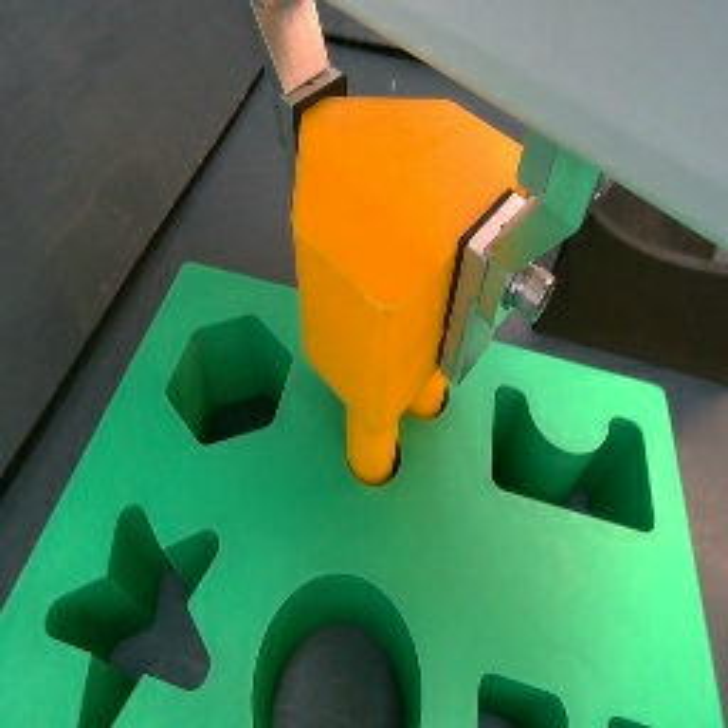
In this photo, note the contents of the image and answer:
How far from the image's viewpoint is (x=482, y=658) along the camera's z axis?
143 millimetres

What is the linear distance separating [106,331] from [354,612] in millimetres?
197

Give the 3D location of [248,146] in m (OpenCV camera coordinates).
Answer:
(-0.086, -0.134, 0.359)

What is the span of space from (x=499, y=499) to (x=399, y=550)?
1.64 inches

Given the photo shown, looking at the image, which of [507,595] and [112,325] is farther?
[112,325]

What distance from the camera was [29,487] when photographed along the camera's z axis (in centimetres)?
21.9

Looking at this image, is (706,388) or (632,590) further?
(706,388)

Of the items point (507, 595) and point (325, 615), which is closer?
point (507, 595)

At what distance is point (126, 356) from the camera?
258mm

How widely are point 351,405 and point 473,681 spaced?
7.6cm

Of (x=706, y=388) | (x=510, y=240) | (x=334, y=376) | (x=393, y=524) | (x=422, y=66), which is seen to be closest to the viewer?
(x=510, y=240)

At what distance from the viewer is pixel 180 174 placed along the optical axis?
337 mm

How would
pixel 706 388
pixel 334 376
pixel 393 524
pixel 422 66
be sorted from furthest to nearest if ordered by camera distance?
1. pixel 422 66
2. pixel 706 388
3. pixel 393 524
4. pixel 334 376

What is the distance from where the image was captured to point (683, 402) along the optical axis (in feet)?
0.833

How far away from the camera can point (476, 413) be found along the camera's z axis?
186 millimetres

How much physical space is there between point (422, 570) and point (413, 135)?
107mm

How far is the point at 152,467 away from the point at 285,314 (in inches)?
3.01

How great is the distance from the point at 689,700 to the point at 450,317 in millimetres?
120

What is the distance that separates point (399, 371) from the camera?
11.9 cm

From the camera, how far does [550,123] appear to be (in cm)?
7.3

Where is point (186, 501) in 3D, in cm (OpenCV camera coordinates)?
(-6.3, 3.8, 16.5)

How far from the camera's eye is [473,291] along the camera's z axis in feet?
0.367

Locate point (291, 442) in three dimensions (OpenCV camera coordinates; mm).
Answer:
(-25, 22, 178)
